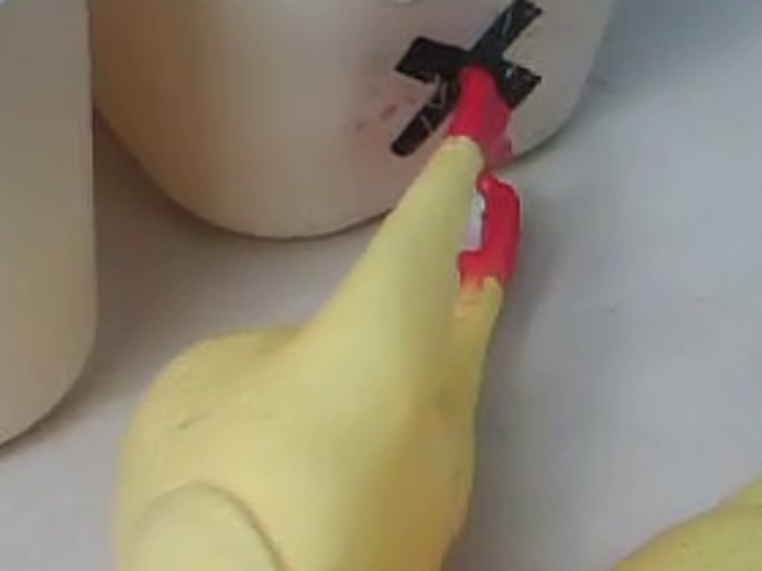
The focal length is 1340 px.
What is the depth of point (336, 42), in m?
0.34
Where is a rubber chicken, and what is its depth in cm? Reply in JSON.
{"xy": [295, 485], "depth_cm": 25.7}
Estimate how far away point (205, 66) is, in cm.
34.5
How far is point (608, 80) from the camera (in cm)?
47.4
